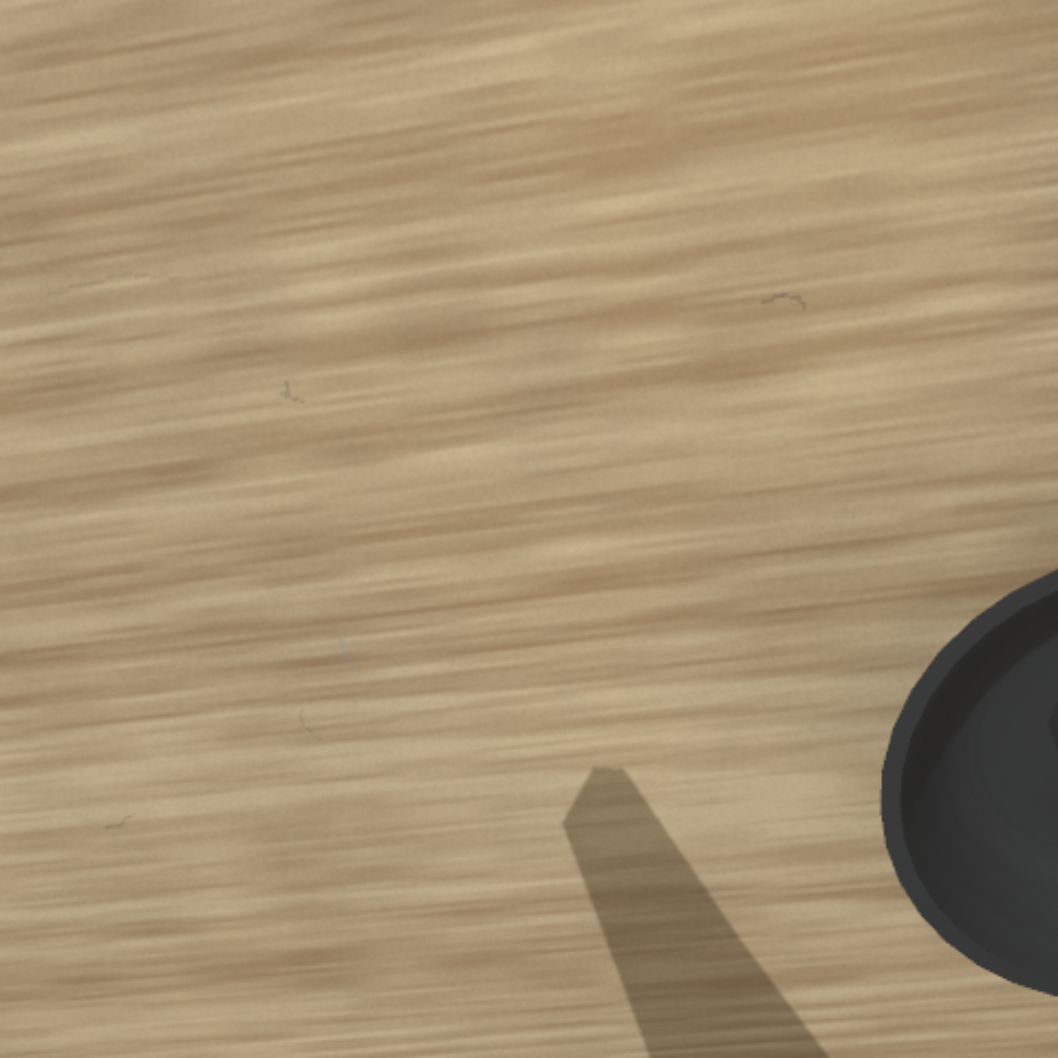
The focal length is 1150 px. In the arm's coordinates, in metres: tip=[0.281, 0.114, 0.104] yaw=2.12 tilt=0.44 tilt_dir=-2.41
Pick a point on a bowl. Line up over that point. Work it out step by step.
Bowl: at (1010, 794)
Spot straight below the gripper: (577, 433)
Gap right in the image ≈ 0.072 m
Gap up in the image ≈ -0.060 m
Image right, in the arm's axes = (cos(yaw), sin(yaw)) = (cos(2.12), sin(2.12)) = (-0.522, 0.853)
Image up, in the arm's axes = (-sin(yaw), cos(yaw)) = (-0.853, -0.522)
Move = gap right * image right + gap up * image up = 0.072 * (-0.522, 0.853) + (-0.060) * (-0.853, -0.522) = (0.014, 0.093) m
New position = tip + move = (0.281, 0.114) + (0.014, 0.093) = (0.295, 0.207) m
Distance to move = sqrt(0.014^2 + 0.093^2) = 0.094 m
Already lined up (within 0.02 m)? 0.094 >= 0.02, so no
